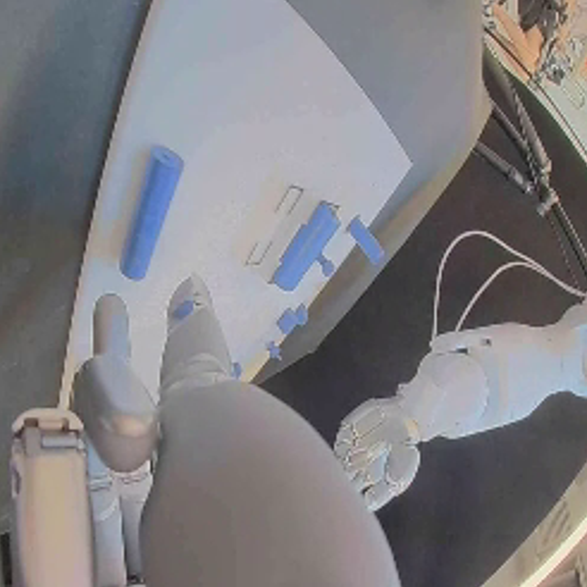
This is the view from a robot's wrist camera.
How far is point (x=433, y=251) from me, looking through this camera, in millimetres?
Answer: Estimated at 840 millimetres.
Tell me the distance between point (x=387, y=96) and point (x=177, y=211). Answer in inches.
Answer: I get 7.3 inches.
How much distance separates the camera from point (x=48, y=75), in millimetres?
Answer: Point (x=48, y=75) sits about 72 millimetres away.
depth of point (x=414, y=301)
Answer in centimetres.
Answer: I'd say 87.9 centimetres.
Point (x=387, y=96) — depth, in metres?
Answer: Close to 0.244 metres.
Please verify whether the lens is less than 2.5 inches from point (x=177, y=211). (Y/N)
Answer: N
